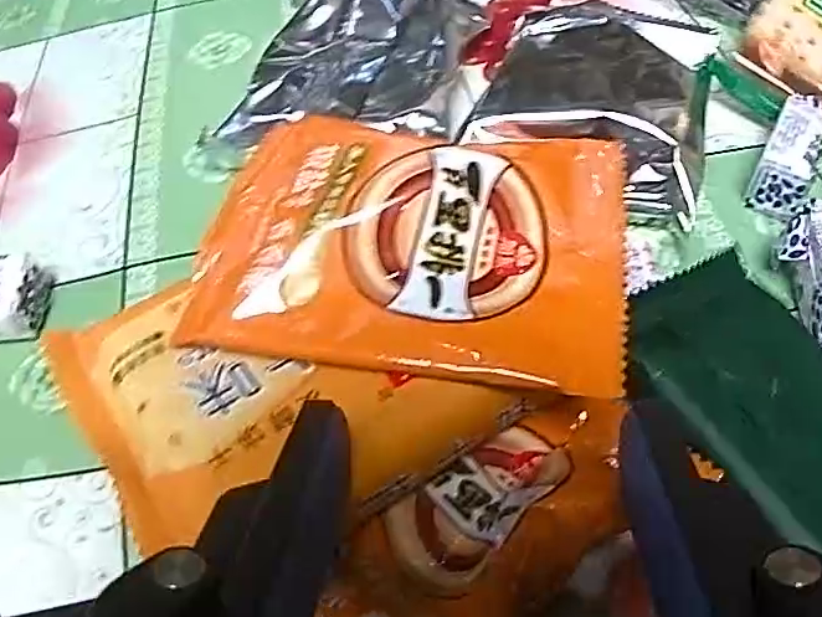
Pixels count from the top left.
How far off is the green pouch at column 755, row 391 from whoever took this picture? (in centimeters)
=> 15.7 cm
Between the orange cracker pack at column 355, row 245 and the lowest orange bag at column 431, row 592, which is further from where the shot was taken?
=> the orange cracker pack
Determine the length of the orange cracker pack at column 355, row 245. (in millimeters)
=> 88 mm
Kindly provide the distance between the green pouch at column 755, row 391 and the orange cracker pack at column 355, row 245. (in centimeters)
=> 9.1 cm
